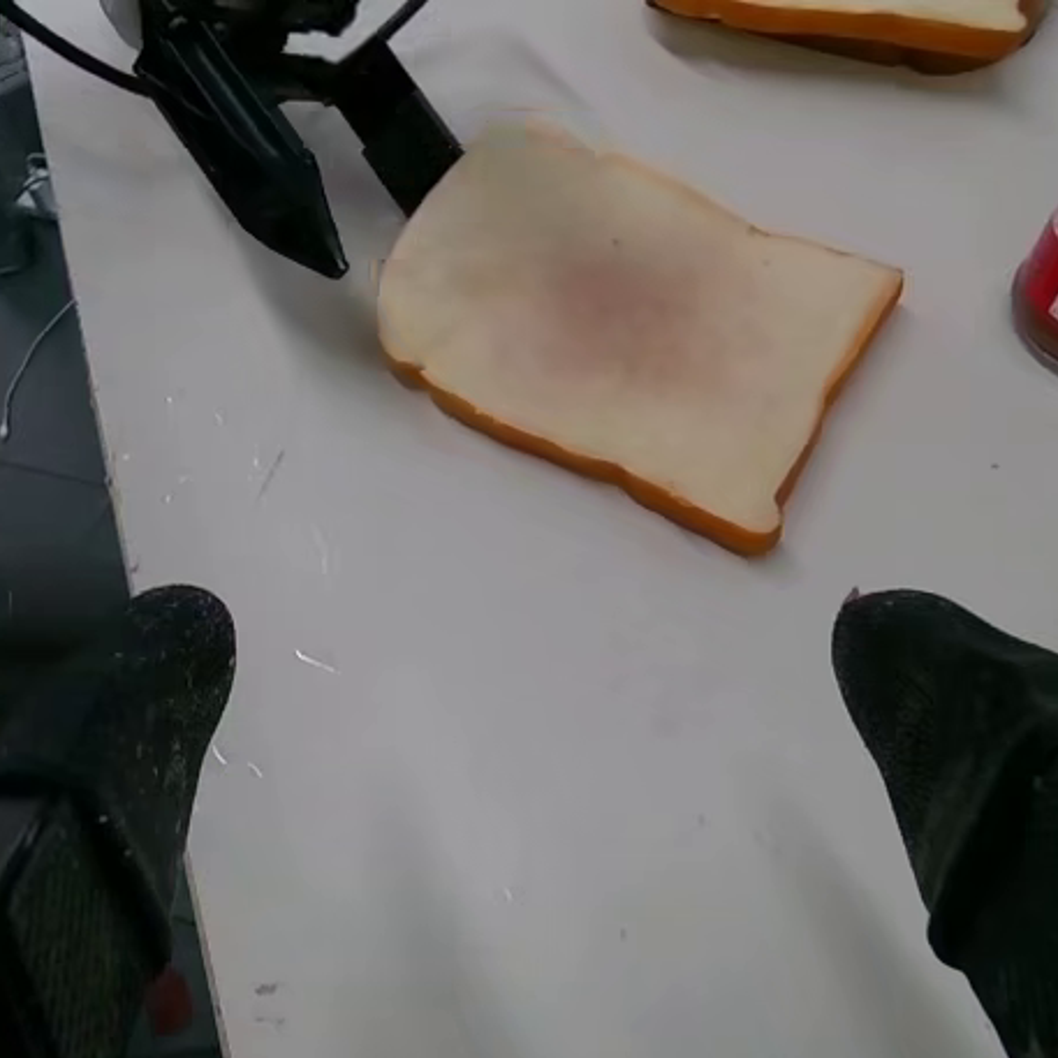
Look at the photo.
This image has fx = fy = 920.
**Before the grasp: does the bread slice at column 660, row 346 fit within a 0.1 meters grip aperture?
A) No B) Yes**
A

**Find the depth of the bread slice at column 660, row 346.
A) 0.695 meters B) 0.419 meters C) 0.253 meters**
C

